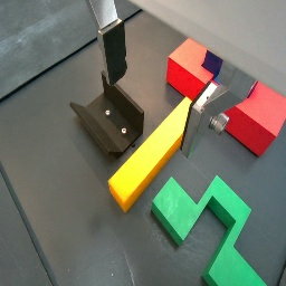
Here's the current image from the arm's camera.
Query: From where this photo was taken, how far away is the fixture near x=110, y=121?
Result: approx. 14.0 in
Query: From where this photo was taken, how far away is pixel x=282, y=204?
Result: approx. 11.5 in
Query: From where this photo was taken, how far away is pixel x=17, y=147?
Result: approx. 13.3 in
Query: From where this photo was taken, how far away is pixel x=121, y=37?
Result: approx. 6.4 in
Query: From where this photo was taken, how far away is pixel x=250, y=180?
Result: approx. 12.2 in
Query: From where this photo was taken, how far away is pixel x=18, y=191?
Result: approx. 11.8 in
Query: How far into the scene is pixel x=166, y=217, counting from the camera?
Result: approx. 9.9 in
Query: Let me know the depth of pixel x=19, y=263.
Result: approx. 9.3 in
